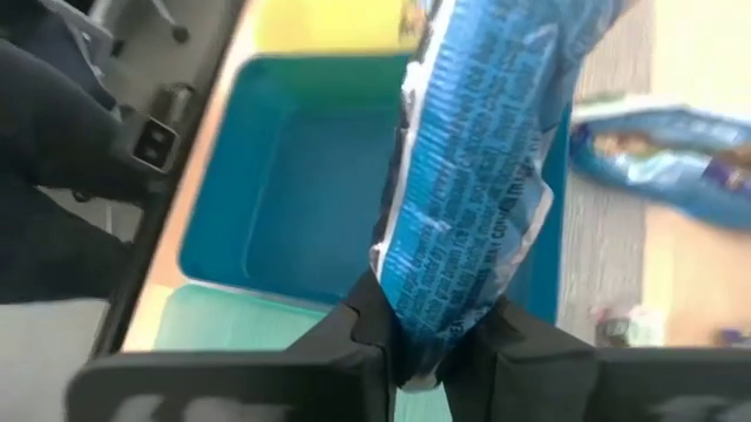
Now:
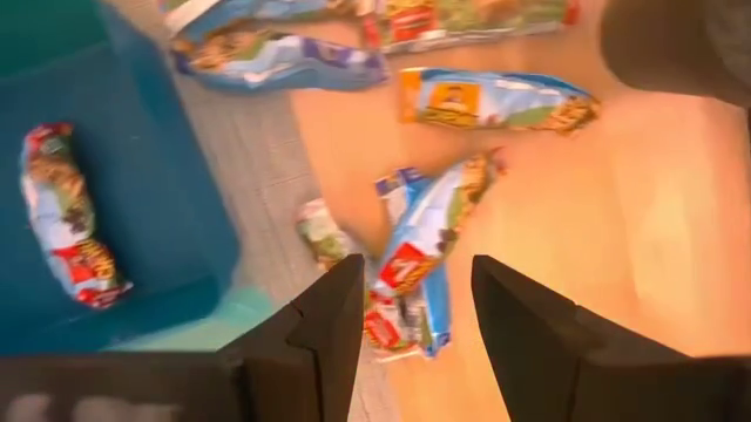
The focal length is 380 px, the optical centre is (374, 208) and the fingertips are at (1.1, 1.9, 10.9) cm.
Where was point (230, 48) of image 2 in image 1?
[623, 146]
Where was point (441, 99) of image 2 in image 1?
out of view
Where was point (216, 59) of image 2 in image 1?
[610, 147]
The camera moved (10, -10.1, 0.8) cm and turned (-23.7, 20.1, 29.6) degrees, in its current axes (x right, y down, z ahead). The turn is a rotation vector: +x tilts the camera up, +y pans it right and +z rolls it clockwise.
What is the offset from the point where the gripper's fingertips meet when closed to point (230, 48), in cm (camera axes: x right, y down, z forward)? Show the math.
Match in image 1: (623, 146)
Lens distortion: small
Without the rotation = (623, 146) rotated by (23.7, -20.1, -29.6) degrees = (393, -109)
Shift in x = 393 − 230 = 163 px
Pixels from centre = 393 − 374 = 19 px
Depth = (focal length × move right − pixels from centre × move ahead) / shift = (380 × 10 − 19 × 0.8) / 163 = (3800 − 15.2) / 163 = 3784.8 / 163 = 23.2 cm
Right of the camera ≈ -8.9 cm
Down from the camera ≈ -9.9 cm
Offset = (right, down, depth) − fingertips = (-8.9, -9.9, 23.2) − (1.1, 1.9, 10.9) = (-10.0, -11.8, 12.3) cm
Between the fingers? no
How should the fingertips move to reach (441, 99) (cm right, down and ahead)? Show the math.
Match in image 1: out of view, so can't triangulate
Depth ≈ 23.2 cm
Right of the camera = (x − centre x) × depth / focal length = (441 − 374) × 23.2 / 380 = 4.1 cm
Down from the camera = (y − centre y) × depth / focal length = (99 − 208) × 23.2 / 380 = -6.7 cm
Offset = (right, down, depth) − fingertips = (4.1, -6.7, 23.2) − (1.1, 1.9, 10.9) = (3.0, -8.6, 12.3) cm
Between the fingers? no
